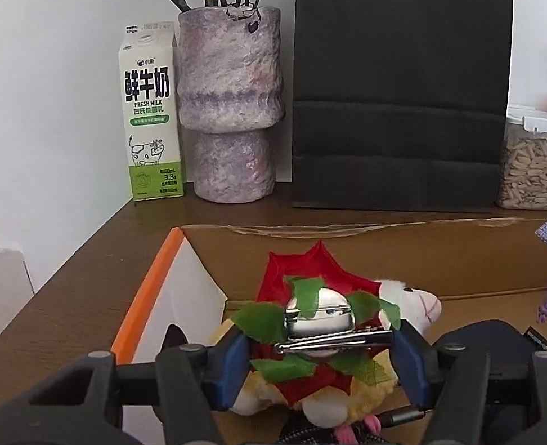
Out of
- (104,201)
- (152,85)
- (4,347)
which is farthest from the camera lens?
(104,201)

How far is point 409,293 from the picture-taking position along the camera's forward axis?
0.238 m

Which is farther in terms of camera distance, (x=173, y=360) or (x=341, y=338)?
(x=341, y=338)

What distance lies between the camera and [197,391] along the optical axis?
82 mm

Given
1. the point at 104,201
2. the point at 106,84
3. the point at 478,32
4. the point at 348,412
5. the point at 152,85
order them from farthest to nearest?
the point at 104,201, the point at 106,84, the point at 152,85, the point at 478,32, the point at 348,412

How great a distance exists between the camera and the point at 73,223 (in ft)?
2.311

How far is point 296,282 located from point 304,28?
369 mm

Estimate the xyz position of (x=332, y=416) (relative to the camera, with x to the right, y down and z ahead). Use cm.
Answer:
(2.5, 8.8, 17.6)

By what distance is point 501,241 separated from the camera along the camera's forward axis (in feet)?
0.952

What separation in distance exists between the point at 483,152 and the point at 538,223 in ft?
0.610

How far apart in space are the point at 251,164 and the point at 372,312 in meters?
0.392

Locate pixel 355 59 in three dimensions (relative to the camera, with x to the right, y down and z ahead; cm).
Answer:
(8.8, -18.1, 43.7)

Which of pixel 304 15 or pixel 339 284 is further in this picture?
pixel 304 15

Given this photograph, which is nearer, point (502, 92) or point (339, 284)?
point (339, 284)

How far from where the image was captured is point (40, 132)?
0.643m

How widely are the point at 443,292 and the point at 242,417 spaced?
0.185m

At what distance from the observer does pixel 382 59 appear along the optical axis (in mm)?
432

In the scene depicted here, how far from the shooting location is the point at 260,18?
16.70 inches

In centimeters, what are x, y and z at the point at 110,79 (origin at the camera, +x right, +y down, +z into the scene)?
(-25.6, -21.9, 59.1)

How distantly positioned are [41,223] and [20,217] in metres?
0.056

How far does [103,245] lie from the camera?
43.2 cm

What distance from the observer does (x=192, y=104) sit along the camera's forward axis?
474mm

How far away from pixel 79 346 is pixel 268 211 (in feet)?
0.919
